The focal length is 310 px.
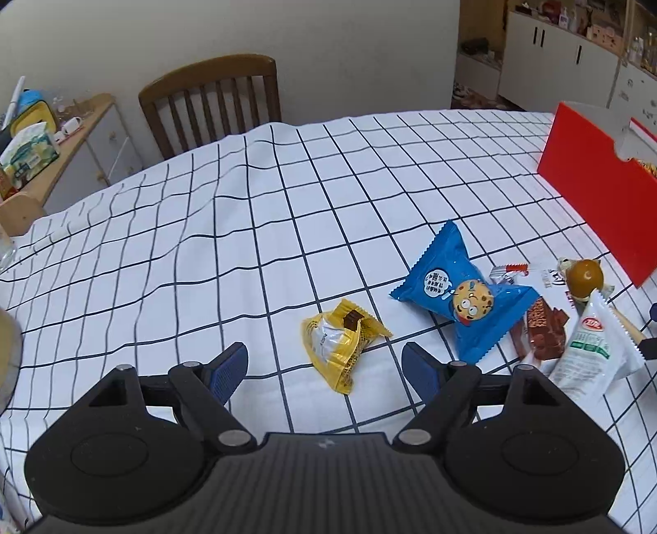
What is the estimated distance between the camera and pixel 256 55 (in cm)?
70.2

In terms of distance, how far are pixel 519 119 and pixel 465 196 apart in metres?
0.31

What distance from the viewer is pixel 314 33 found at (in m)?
0.78

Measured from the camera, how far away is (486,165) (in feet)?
1.07

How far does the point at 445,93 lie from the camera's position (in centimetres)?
108.9

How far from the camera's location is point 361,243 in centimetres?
25.9

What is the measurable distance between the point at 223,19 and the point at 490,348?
1.03 meters

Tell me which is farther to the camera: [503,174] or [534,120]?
[534,120]

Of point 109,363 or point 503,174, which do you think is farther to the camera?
point 503,174

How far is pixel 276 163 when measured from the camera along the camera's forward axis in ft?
1.12

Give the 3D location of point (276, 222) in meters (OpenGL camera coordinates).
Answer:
(-0.046, 0.049, -0.281)

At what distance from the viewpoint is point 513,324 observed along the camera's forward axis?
17.0 cm

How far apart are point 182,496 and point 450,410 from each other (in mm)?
65

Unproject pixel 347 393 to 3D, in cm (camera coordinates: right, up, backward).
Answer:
(1.4, -7.5, -18.3)

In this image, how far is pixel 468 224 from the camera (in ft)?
0.88

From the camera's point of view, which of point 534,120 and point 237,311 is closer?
point 237,311

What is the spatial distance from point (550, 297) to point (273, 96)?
0.88 metres

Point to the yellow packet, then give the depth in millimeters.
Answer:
(339,347), 163 millimeters
